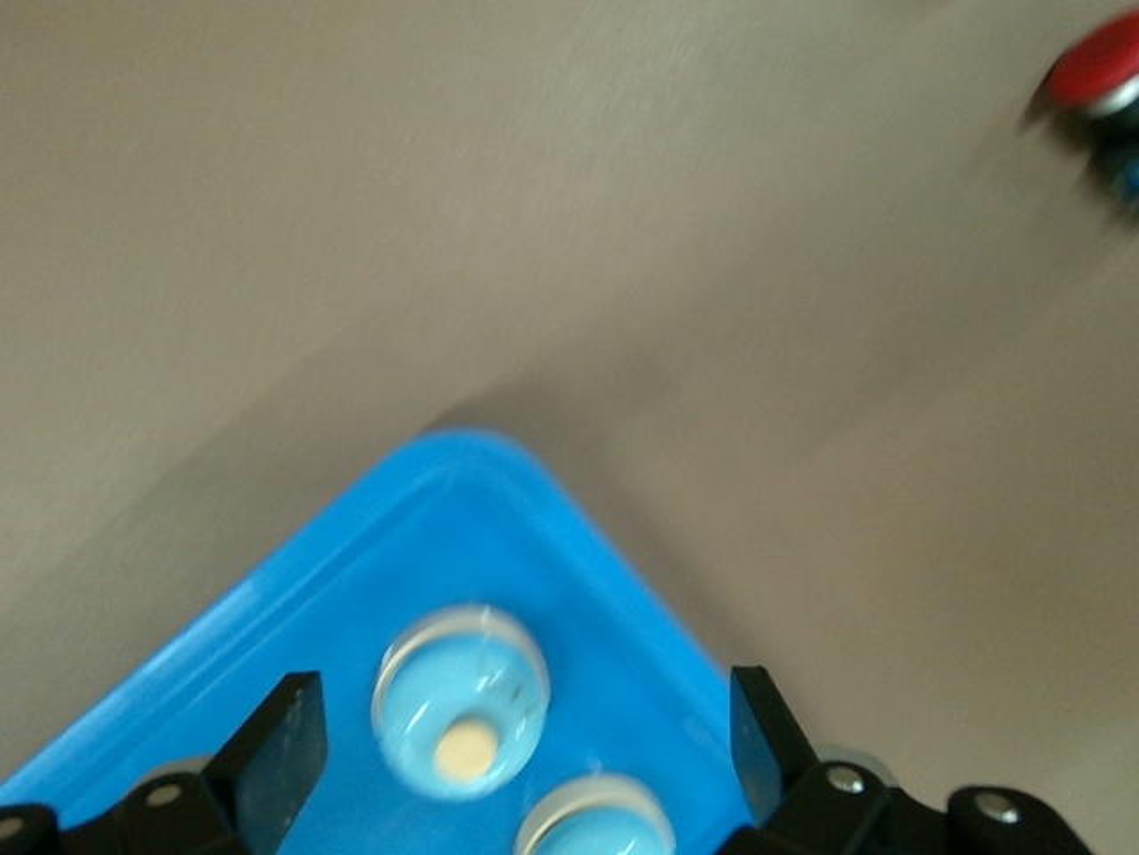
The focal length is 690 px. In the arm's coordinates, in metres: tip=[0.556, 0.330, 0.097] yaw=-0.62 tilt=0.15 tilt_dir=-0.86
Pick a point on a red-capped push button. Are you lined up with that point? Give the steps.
Red-capped push button: pixel (1100, 63)
Going straight down, the gripper lands at: (502, 549)
Error right in the image: about 0.226 m
Error up in the image: about 0.179 m
Image right, in the arm's axes = (cos(yaw), sin(yaw)) = (cos(-0.62), sin(-0.62)) = (0.814, -0.581)
Image up, in the arm's axes = (-sin(yaw), cos(yaw)) = (0.581, 0.814)
Move = error right * image right + error up * image up = 0.226 * (0.814, -0.581) + 0.179 * (0.581, 0.814) = (0.288, 0.014) m
Goal = tip + move = (0.556, 0.330) + (0.288, 0.014) = (0.844, 0.344) m
Length of the move = sqrt(0.288^2 + 0.014^2) = 0.288 m
Lined up (within 0.02 m)? 0.288 >= 0.02, so no
